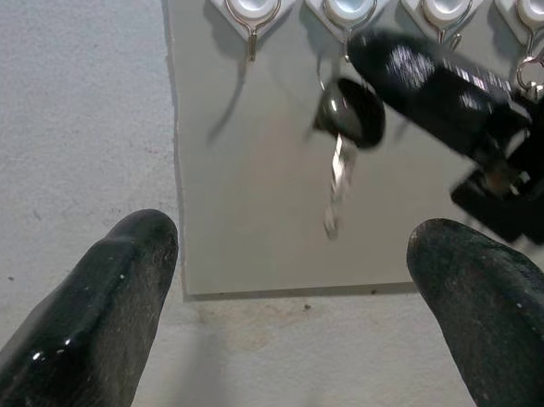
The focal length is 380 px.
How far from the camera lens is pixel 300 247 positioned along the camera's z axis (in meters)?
0.28

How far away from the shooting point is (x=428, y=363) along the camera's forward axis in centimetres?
32.1

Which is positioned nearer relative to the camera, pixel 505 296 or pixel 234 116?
pixel 505 296

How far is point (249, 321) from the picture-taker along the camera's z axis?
29.1cm

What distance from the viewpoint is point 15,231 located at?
0.829ft

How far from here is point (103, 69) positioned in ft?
0.77

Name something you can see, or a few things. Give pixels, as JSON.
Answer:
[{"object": "keys", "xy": [340, 141]}]

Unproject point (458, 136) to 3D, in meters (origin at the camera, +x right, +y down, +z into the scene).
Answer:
(0.073, -0.026, 0.147)

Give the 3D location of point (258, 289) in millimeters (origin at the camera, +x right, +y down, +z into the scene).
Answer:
(-10, 64, 283)

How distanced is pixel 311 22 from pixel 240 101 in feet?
0.22

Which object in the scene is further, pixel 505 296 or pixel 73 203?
pixel 73 203

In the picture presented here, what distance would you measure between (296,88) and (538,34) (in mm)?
169

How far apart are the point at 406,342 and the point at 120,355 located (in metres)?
0.30

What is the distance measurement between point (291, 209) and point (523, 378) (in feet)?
0.69

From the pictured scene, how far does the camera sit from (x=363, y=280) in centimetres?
29.2

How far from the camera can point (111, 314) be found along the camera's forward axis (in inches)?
2.43

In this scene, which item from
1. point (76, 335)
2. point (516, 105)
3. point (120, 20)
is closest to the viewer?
point (76, 335)

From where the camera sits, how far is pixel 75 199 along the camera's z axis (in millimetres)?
252
